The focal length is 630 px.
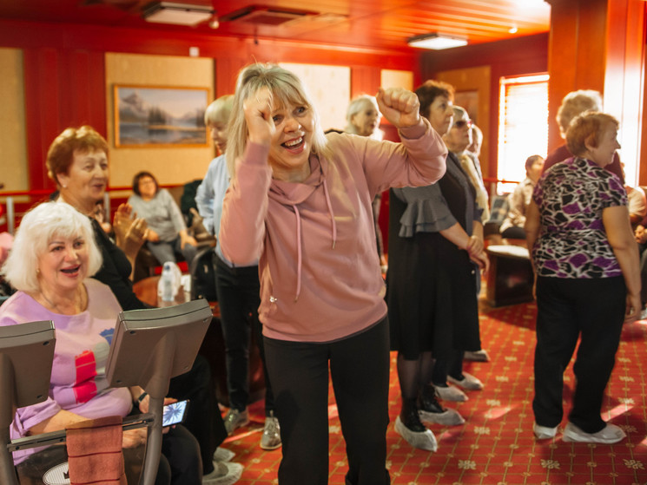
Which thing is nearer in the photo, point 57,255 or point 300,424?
point 300,424

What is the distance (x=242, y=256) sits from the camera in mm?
1491

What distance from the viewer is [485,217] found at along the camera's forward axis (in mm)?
3322

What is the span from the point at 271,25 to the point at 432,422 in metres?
5.13

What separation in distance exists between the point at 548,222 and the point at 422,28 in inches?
199

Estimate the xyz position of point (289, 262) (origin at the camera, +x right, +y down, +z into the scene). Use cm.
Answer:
(-9, 5, 162)

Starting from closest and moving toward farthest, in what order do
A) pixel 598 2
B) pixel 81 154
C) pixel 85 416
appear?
pixel 85 416 < pixel 81 154 < pixel 598 2

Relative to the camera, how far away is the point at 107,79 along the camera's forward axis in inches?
276

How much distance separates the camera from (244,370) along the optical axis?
3.09m

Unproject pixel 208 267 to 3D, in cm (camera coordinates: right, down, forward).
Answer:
(-61, 13, 333)

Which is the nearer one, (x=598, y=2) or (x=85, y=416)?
(x=85, y=416)

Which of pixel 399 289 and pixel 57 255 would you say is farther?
pixel 399 289

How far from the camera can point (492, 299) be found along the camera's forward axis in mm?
5436

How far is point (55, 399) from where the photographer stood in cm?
191

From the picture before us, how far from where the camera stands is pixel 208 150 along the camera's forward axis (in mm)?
7907

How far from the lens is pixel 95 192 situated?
8.36ft

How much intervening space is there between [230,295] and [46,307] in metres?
1.04

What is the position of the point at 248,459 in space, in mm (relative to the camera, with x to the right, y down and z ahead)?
(-335, 974, 2826)

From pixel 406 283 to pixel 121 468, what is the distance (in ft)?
4.96

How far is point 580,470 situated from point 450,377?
44.0 inches

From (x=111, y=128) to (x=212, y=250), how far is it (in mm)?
4470

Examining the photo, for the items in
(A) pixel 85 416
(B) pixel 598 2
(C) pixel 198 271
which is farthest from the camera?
(B) pixel 598 2

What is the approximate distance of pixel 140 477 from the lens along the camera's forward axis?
158 centimetres
